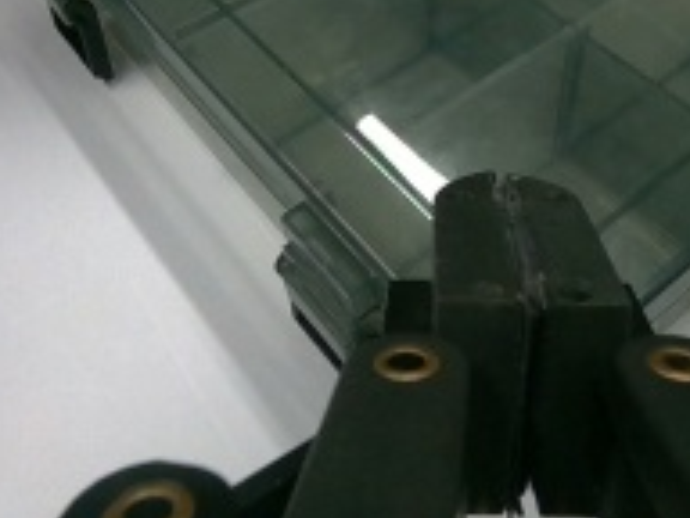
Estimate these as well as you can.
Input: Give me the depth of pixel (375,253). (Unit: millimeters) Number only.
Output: 128
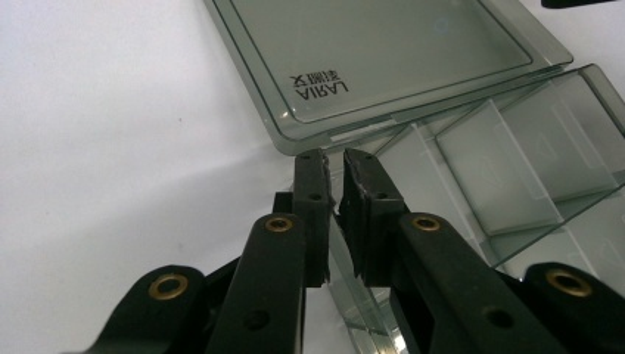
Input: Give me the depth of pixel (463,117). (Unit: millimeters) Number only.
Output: 162
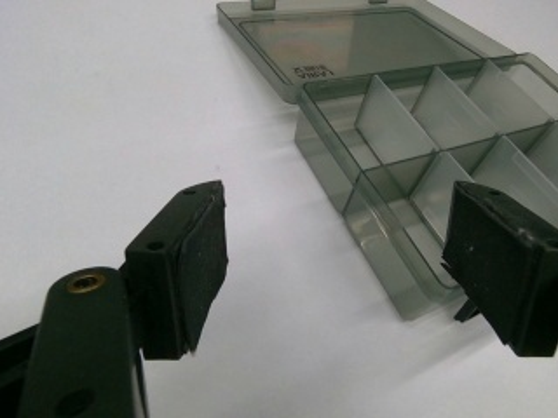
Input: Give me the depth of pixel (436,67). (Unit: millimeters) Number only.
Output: 232
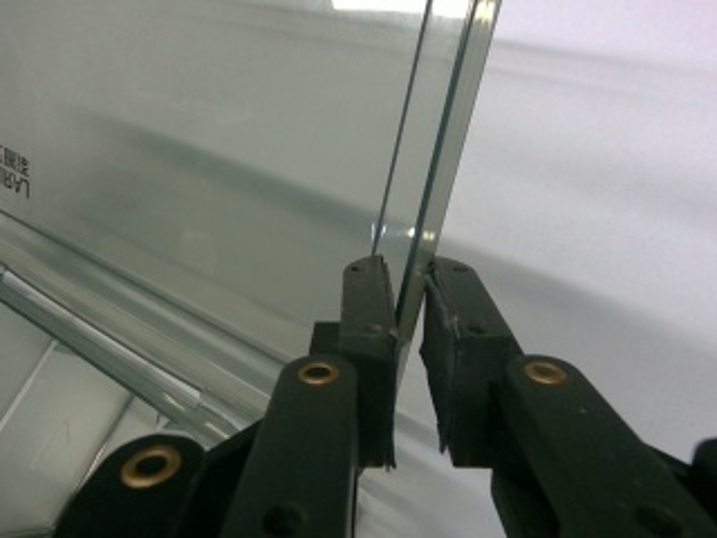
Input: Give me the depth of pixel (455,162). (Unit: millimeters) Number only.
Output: 176
